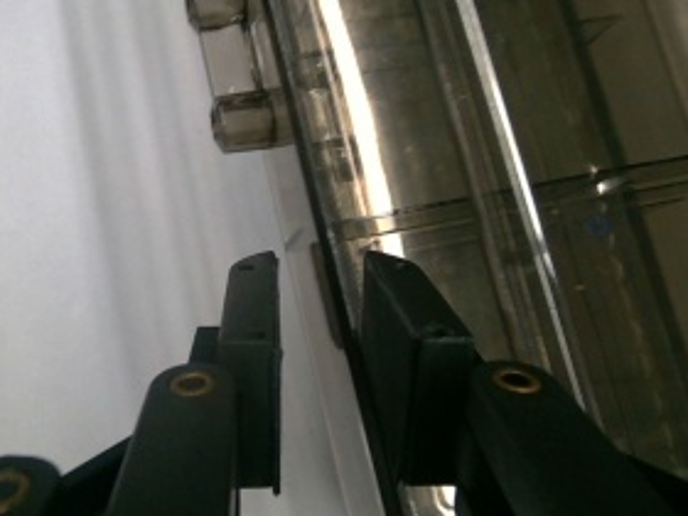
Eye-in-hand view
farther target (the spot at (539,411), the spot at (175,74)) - The spot at (175,74)
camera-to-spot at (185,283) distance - 17.5 centimetres
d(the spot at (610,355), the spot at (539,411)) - 15.5 centimetres
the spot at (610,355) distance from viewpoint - 20.3 centimetres
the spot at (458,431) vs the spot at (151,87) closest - The spot at (458,431)
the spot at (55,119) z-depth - 17.2 centimetres
